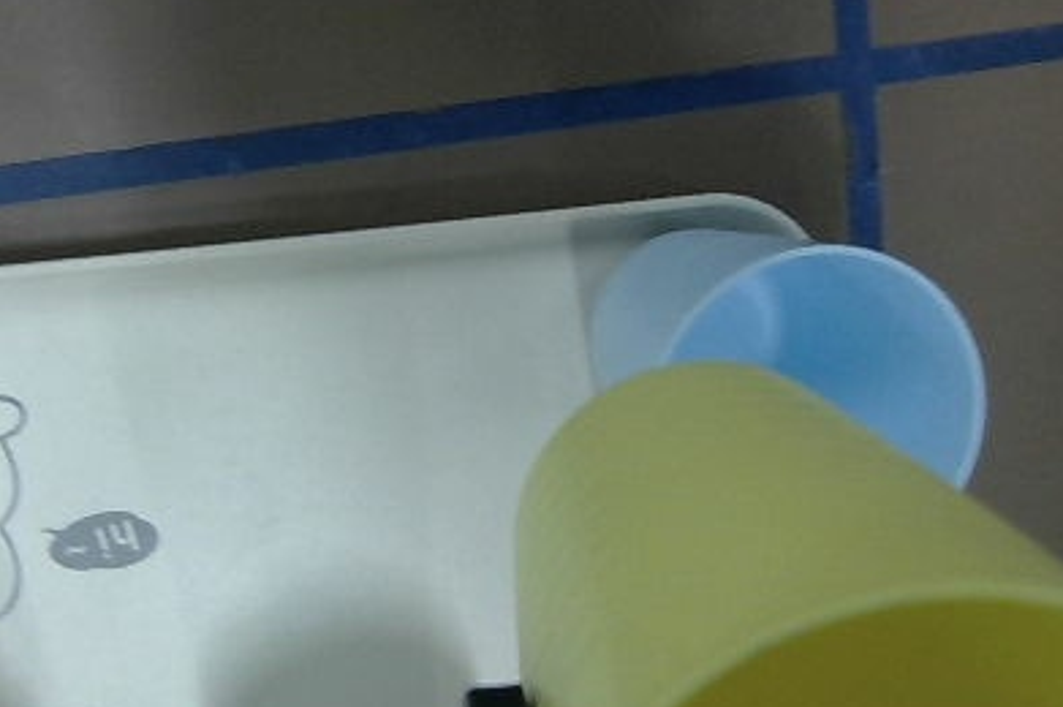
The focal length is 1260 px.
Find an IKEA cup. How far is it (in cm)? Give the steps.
Location: (846, 322)
Opposite edges: (606, 282), (983, 385)
Span in the image = sqrt((983 - 606)**2 + (385 - 282)**2) = 391 px
True span ~ 9.5 cm
Distance from the camera = focal length * true span / span in the image = 1260 * 9.5 / 391 = 30.6 cm
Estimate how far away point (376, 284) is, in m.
0.330
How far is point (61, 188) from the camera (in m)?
0.317
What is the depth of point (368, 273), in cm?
32.9
